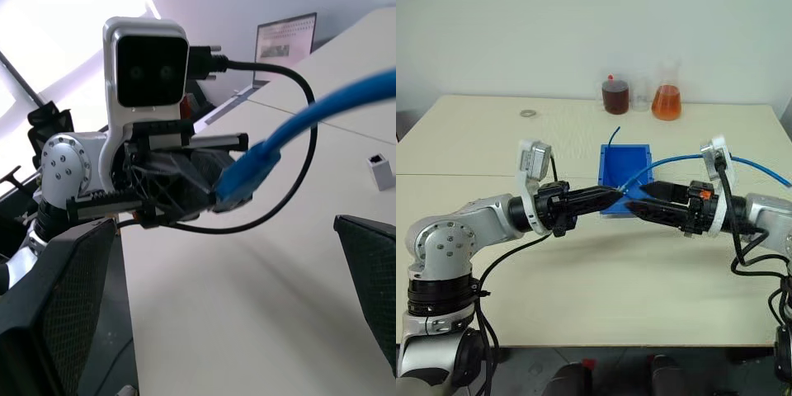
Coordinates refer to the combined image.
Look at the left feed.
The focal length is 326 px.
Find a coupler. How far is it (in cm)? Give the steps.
Location: (379, 172)
Opposite edges: (375, 155), (386, 189)
Size in the image = sqrt((386 - 375)**2 + (189 - 155)**2) = 36 px
Real size ~ 3.8 cm
Distance from the camera = focal length * real size / size in the image = 326 * 3.8 / 36 = 34.4 cm
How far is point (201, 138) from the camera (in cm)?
19.8
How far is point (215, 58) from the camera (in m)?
0.208
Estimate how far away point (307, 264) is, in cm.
32.5
